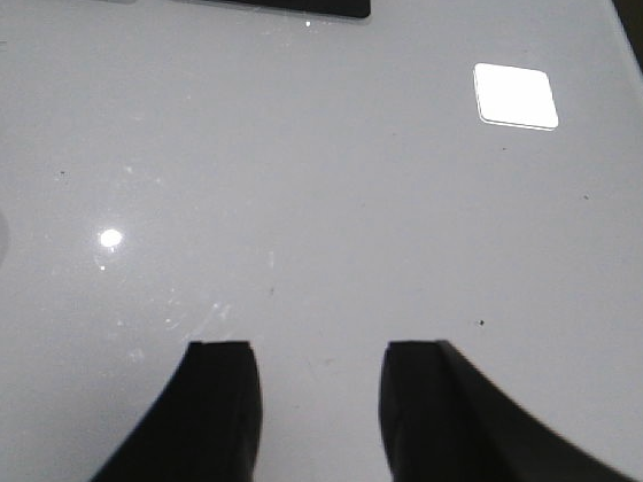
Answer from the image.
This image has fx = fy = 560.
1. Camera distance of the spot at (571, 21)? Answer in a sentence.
The z-distance from the camera to the spot at (571, 21) is 0.614m.
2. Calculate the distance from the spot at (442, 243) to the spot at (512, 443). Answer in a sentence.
The Euclidean distance from the spot at (442, 243) to the spot at (512, 443) measures 0.372m.
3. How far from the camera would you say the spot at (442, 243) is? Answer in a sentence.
The range from the camera to the spot at (442, 243) is 0.437m.
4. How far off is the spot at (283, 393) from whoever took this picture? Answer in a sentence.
The camera sees the spot at (283, 393) at a depth of 0.359m.
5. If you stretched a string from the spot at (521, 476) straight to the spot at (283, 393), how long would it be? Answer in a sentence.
The real-world distance between the spot at (521, 476) and the spot at (283, 393) is approximately 0.305m.
